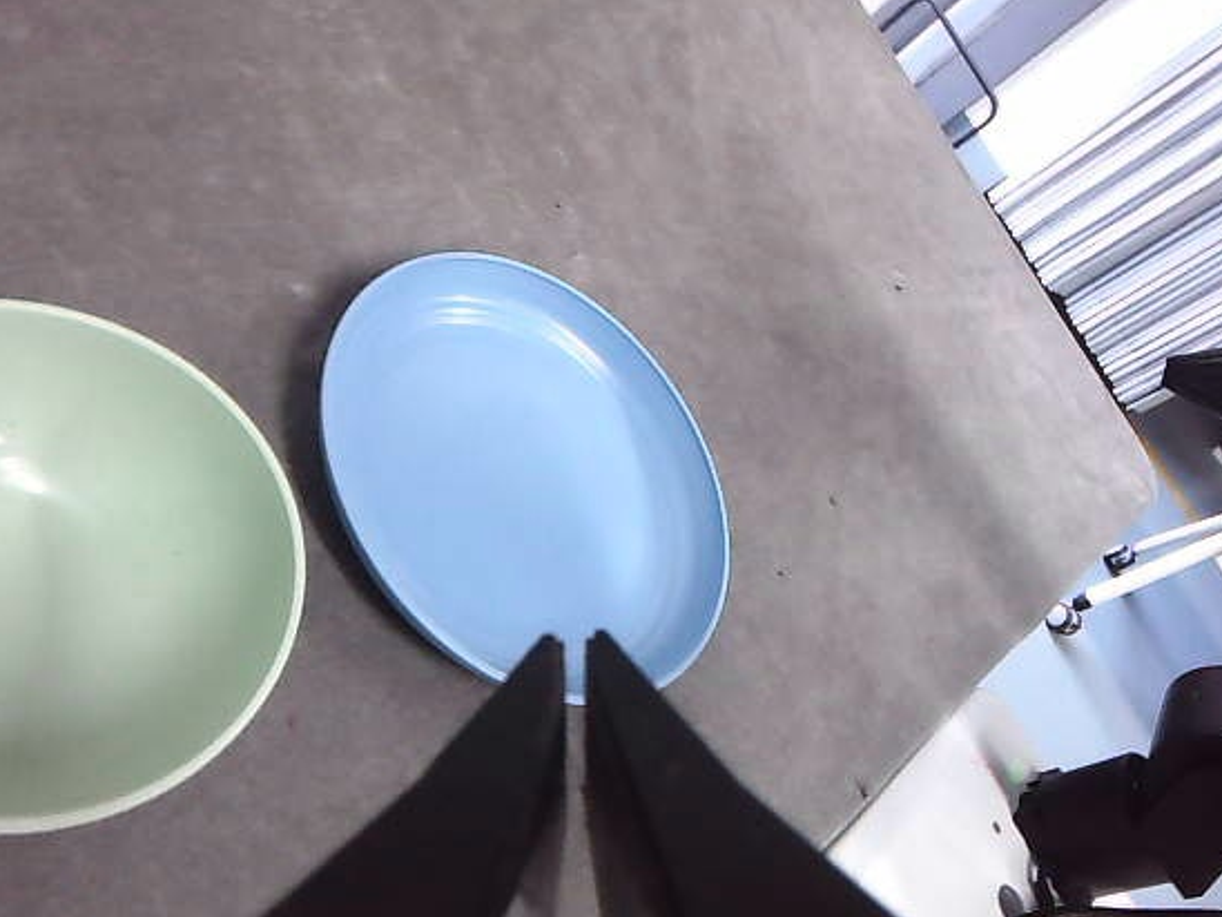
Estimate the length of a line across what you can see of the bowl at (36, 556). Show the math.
Actual span ~ 13.8 cm
Opposite edges: (75, 313), (75, 826)
Span in pixels = 826 - 313 = 513 px
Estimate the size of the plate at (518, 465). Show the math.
Actual span ~ 19.4 cm
Opposite edges: (375, 279), (668, 681)
Span in pixels = sqrt((668 - 375)**2 + (681 - 279)**2) = 497 px
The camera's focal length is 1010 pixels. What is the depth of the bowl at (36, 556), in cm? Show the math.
Distance from the camera = focal length * actual span / span in pixels = 1010 * 13.8 / 513 = 27.2 cm
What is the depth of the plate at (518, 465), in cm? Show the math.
Distance from the camera = focal length * actual span / span in pixels = 1010 * 19.4 / 497 = 39.4 cm
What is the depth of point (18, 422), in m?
0.30
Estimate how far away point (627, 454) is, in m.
0.47
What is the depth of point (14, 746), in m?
0.26
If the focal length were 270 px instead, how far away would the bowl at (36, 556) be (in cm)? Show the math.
Distance from the camera = focal length * actual span / span in pixels = 270 * 13.8 / 513 = 7.3 cm
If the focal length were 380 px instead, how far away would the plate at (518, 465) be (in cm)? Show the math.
Distance from the camera = focal length * actual span / span in pixels = 380 * 19.4 / 497 = 14.8 cm
